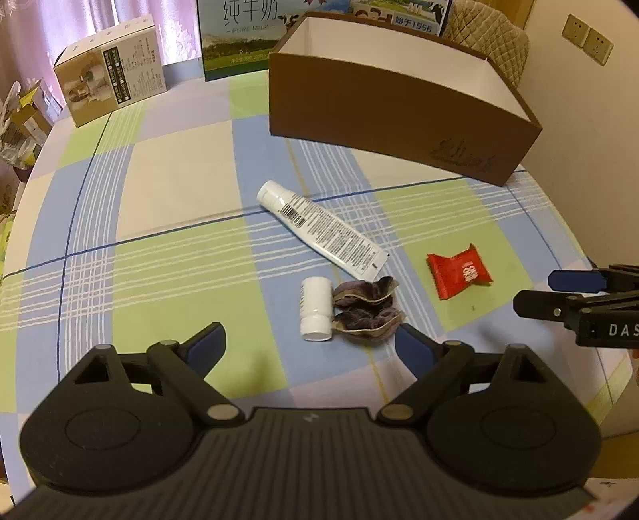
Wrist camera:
Give me the depth of the spot at pixel <520, 240>. Use cm. Leave out the unit.
31.5

Less than 32 centimetres between the lens and the spot at pixel <210, 103>?
no

does the camera sit more than 80 centimetres from the spot at pixel <94, 135>
no

Is the spot at pixel <383, 292> nearer to the camera than the spot at pixel <137, 29>, or the other way round?
spot at pixel <383, 292>

What's the distance to the spot at pixel <275, 112> from the camera position in cm? Leave out the unit.
33.2

How far is the spot at pixel <275, 112> to the spot at pixel <520, 240> in cm? Leave out the unit.
34.7

Distance of the spot at pixel <509, 83> relative to the spot at pixel <94, 135> in cm? Leave out the unit.
66.1

For this image, determine the depth of the spot at pixel <509, 83>. Use cm. Leave out the unit.
33.4

